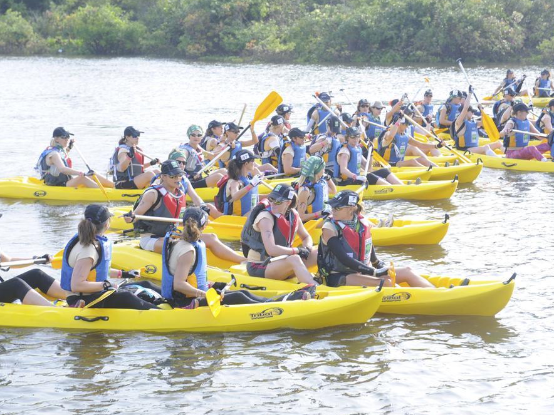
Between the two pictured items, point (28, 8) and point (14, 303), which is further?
point (28, 8)

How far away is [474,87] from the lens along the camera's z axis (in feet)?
100

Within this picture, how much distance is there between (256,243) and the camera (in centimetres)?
856

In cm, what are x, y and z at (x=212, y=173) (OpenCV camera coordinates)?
(-100, -53, 1306)

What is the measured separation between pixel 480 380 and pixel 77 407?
3.24 metres

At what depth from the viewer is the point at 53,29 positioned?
52103mm

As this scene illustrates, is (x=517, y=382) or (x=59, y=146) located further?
(x=59, y=146)

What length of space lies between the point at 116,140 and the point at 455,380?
15.3m

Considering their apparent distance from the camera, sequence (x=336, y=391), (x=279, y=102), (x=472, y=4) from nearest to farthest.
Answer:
(x=336, y=391)
(x=279, y=102)
(x=472, y=4)

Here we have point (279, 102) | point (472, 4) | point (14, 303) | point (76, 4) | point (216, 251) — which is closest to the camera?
point (14, 303)

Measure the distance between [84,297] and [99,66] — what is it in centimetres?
3560

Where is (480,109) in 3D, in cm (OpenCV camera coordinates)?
(416, -200, 1698)

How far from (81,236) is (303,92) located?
75.7 ft

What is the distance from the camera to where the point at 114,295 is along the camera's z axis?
767 centimetres

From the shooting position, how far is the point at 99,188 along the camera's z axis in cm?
1340

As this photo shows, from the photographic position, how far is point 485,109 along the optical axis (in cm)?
2482

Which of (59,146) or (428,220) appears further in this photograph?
(59,146)

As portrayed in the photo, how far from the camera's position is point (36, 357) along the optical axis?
739cm

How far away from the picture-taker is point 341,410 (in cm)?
639

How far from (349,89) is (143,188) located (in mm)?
18302

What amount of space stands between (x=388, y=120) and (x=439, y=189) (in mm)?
3117

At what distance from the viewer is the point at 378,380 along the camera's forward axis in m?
6.90

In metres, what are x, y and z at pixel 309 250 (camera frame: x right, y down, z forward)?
(0.34, 0.45, 8.72)
